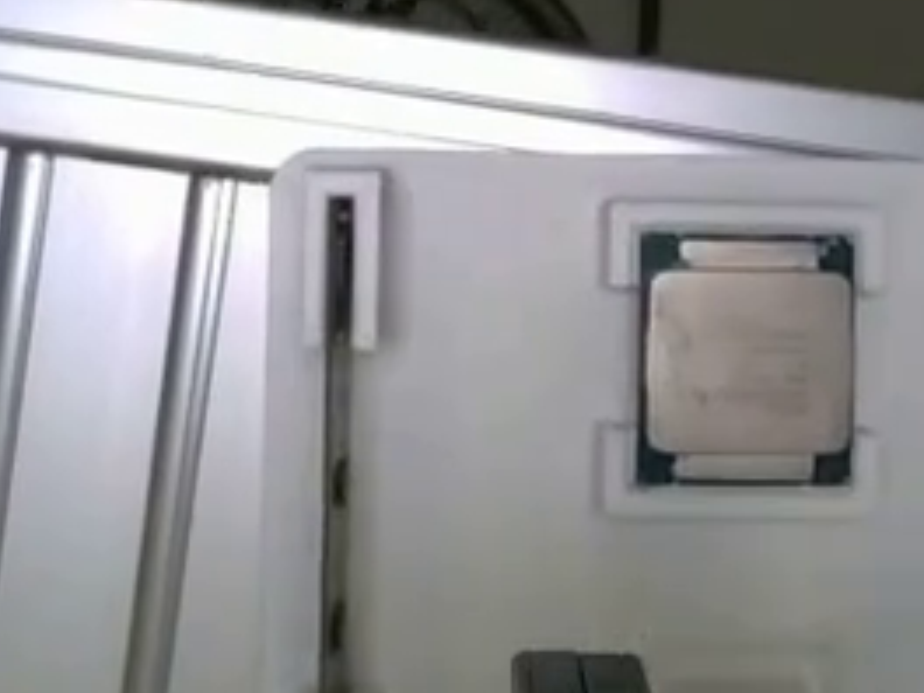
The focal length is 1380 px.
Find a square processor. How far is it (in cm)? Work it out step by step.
Pixel: (743, 309)
Opposite edges: (743, 236), (743, 481)
Apparent size = 481 - 236 = 245 px
Real size ≈ 5.0 cm
Distance from the camera = focal length · real size / apparent size = 1380 · 5.0 / 245 = 28.2 cm
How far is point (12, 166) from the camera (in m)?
0.30
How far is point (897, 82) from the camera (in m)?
1.16
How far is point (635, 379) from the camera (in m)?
0.29
